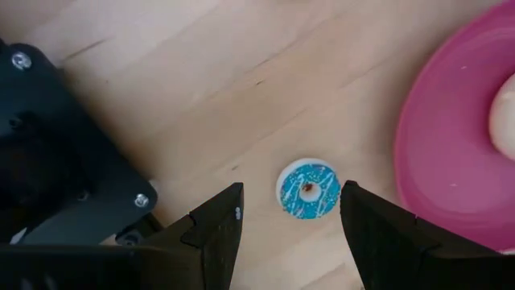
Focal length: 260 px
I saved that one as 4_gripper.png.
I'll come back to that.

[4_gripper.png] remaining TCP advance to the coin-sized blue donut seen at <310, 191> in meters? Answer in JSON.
{"estimate_m": 0.074}
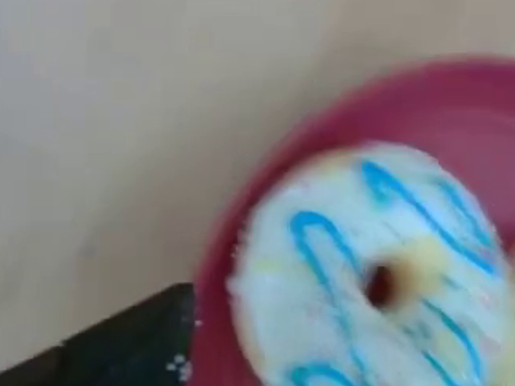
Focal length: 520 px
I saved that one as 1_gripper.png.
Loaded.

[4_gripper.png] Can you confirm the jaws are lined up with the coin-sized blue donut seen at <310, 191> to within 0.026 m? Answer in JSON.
{"estimate": false}
